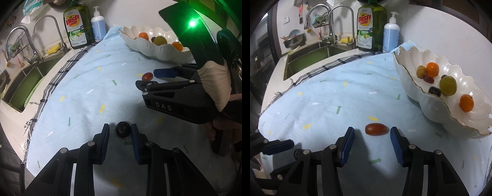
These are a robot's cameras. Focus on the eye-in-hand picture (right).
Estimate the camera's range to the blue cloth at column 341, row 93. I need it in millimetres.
172 millimetres.
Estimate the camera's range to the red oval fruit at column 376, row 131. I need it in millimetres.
120 millimetres.
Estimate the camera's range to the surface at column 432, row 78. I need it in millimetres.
198 millimetres.
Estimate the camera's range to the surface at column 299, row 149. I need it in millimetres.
96 millimetres.
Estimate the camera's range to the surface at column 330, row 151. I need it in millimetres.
67 millimetres.
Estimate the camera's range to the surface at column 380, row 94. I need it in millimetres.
174 millimetres.
